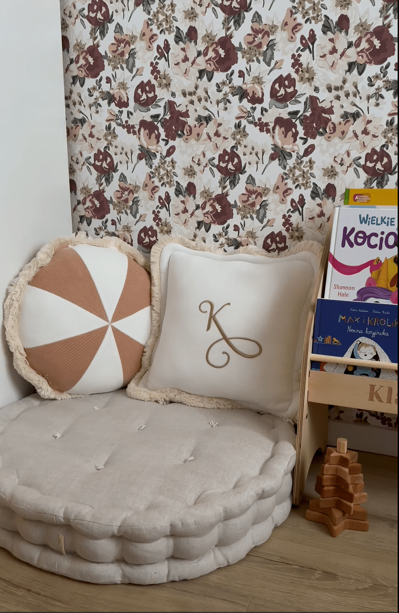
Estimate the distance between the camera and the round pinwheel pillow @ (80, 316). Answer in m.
Around 1.98m.

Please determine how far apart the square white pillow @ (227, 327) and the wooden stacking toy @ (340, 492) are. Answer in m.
approx 0.47m

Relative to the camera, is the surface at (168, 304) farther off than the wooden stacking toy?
yes

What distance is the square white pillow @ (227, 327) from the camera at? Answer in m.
Roughly 1.94m from the viewpoint.

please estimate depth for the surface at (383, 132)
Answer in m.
That's 1.86m.

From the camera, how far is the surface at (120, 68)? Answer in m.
It's about 2.06m away.

